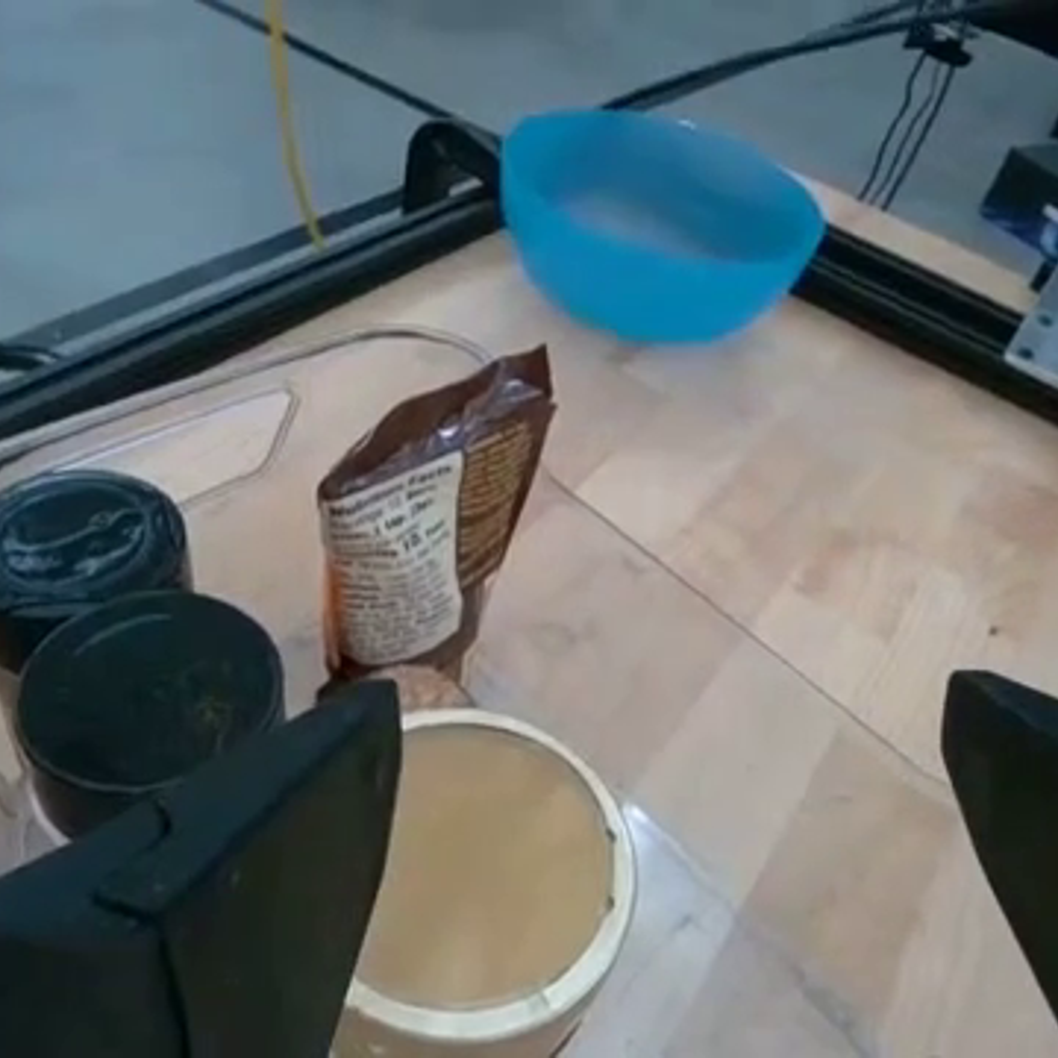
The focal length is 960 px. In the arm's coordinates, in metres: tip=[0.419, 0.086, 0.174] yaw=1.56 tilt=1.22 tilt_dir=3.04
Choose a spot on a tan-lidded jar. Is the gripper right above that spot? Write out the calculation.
Tan-lidded jar: pixel (486, 871)
Going straight down, the gripper lands at: (553, 944)
Gap right in the picture ≈ -0.011 m
Gap up in the picture ≈ 0.010 m
Picture right, in the arm's axes = (cos(yaw), sin(yaw)) = (cos(1.56), sin(1.56)) = (0.011, 1.000)
Picture up, in the arm's axes = (-sin(yaw), cos(yaw)) = (-1.000, 0.011)
Move = gap right × picture right + gap up × picture up = -0.011 × (0.011, 1.000) + 0.010 × (-1.000, 0.011) = (-0.010, -0.011) m
Target = tip + move = (0.419, 0.086) + (-0.010, -0.011) = (0.409, 0.075) m
Distance to move = √((-0.010)² + (-0.011)²) = 0.015 m
Lined up (within 0.02 m)? 0.015 < 0.02, so yes
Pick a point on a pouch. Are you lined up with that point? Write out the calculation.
Pouch: pixel (430, 530)
Going straight down, the gripper lands at: (553, 944)
Gap right in the picture ≈ -0.030 m
Gap up in the picture ≈ 0.114 m
Picture right, in the arm's axes = (cos(yaw), sin(yaw)) = (cos(1.56), sin(1.56)) = (0.011, 1.000)
Picture up, in the arm's axes = (-sin(yaw), cos(yaw)) = (-1.000, 0.011)
Move = gap right × picture right + gap up × picture up = -0.030 × (0.011, 1.000) + 0.114 × (-1.000, 0.011) = (-0.114, -0.029) m
Target = tip + move = (0.419, 0.086) + (-0.114, -0.029) = (0.305, 0.057) m
Distance to move = √((-0.114)² + (-0.029)²) = 0.118 m
Lined up (within 0.02 m)? 0.118 ≥ 0.02, so no
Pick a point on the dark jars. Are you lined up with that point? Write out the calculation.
Dark jars: pixel (116, 624)
Going straight down, the gripper lands at: (553, 944)
Gap right in the picture ≈ -0.082 m
Gap up in the picture ≈ 0.048 m
Picture right, in the arm's axes = (cos(yaw), sin(yaw)) = (cos(1.56), sin(1.56)) = (0.011, 1.000)
Picture up, in the arm's axes = (-sin(yaw), cos(yaw)) = (-1.000, 0.011)
Move = gap right × picture right + gap up × picture up = -0.082 × (0.011, 1.000) + 0.048 × (-1.000, 0.011) = (-0.049, -0.081) m
Target = tip + move = (0.419, 0.086) + (-0.049, -0.081) = (0.370, 0.005) m
Distance to move = √((-0.049)² + (-0.081)²) = 0.095 m
Lined up (within 0.02 m)? 0.095 ≥ 0.02, so no
